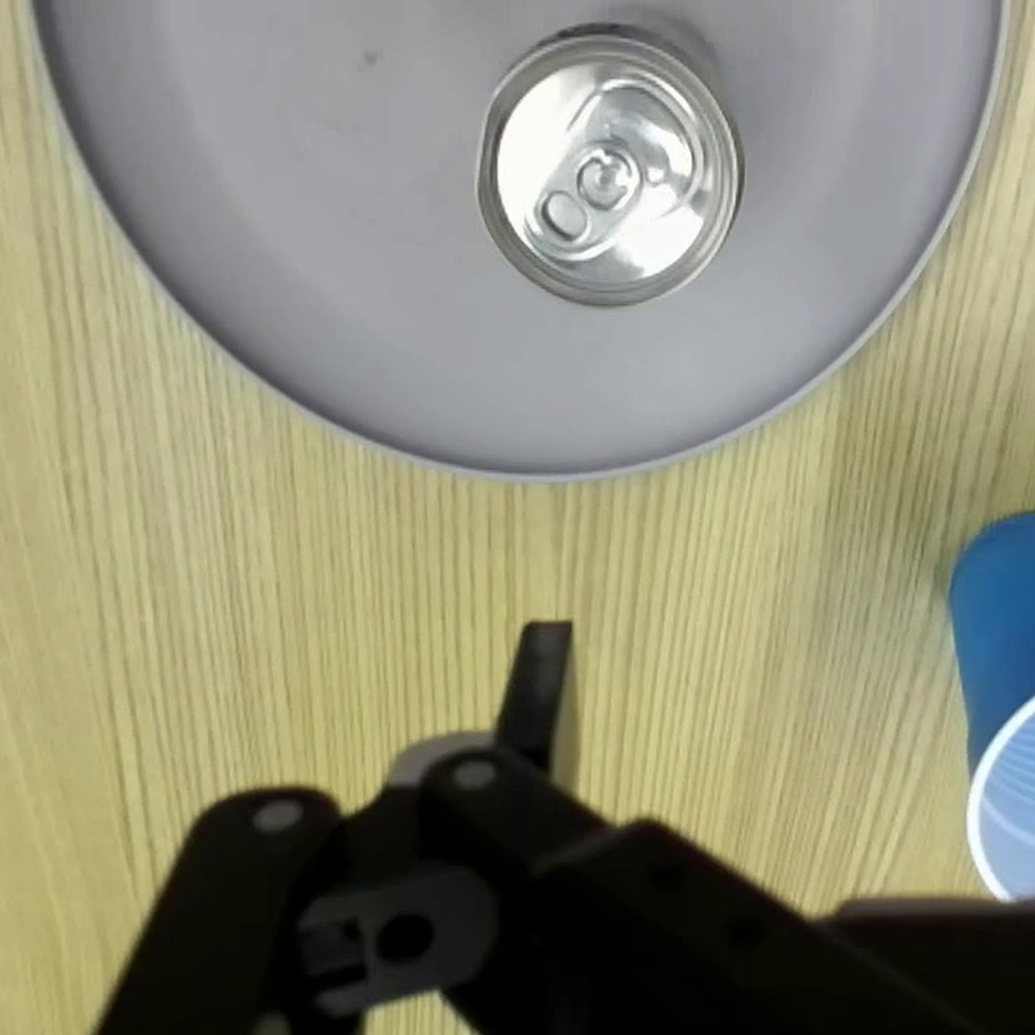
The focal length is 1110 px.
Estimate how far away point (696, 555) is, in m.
0.386
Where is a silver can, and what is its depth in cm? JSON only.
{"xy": [613, 161], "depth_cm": 22.5}
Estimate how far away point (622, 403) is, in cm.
35.5
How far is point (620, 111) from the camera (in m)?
0.221
